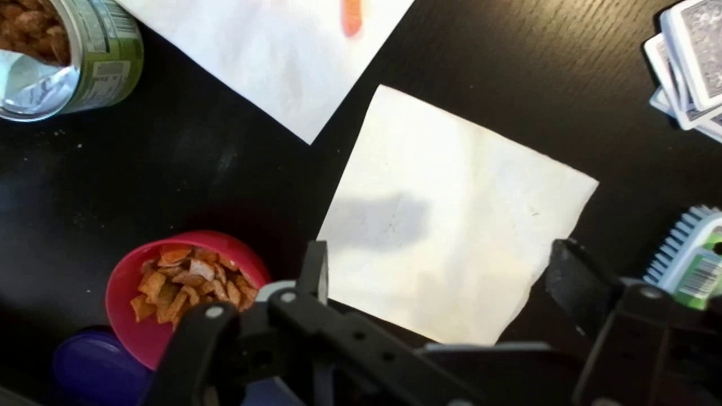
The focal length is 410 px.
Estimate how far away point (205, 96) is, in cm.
28.7
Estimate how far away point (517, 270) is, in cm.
31.4
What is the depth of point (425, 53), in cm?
26.6
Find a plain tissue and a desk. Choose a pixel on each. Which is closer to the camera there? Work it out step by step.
Plain tissue: pixel (457, 220), depth ≈ 30.4 cm
Desk: pixel (519, 73), depth ≈ 26.5 cm
Depths: 26.5 < 30.4
Closer: desk
